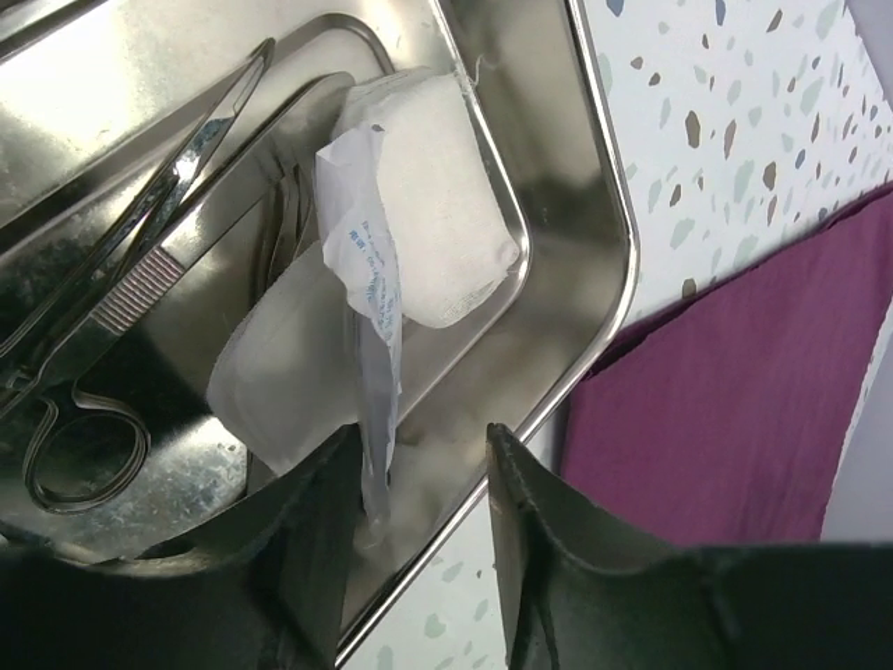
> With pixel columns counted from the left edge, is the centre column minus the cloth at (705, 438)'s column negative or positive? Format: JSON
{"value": "negative"}
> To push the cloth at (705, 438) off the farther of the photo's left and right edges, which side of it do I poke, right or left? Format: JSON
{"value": "right"}
